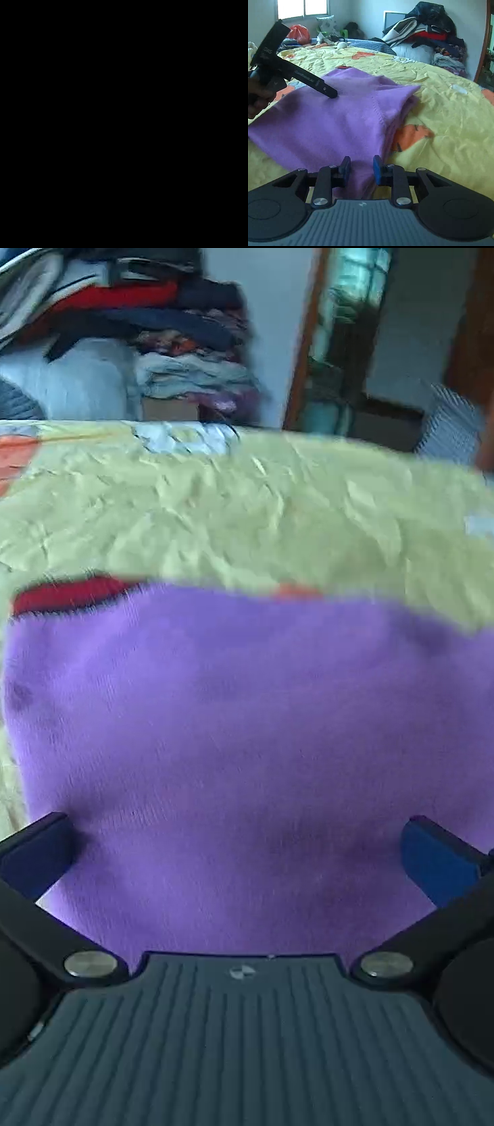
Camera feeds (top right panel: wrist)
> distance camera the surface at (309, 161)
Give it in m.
Approximately 0.138 m.
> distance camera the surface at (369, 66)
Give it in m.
Approximately 0.485 m.
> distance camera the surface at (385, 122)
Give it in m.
Approximately 0.198 m.
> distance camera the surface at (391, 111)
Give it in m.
Approximately 0.225 m.
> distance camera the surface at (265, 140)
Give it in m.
Approximately 0.159 m.
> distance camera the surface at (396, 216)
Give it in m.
Approximately 0.047 m.
